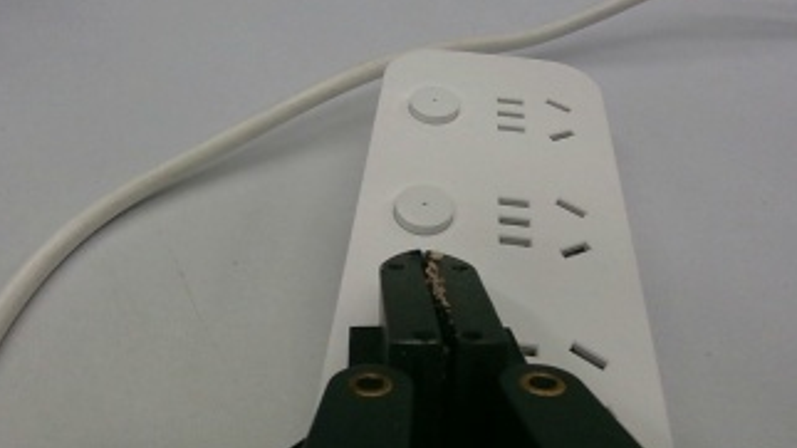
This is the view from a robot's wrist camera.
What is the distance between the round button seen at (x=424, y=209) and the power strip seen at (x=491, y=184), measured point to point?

2.1 centimeters

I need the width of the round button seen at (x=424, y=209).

1.4 centimeters

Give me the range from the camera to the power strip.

13.6 centimeters

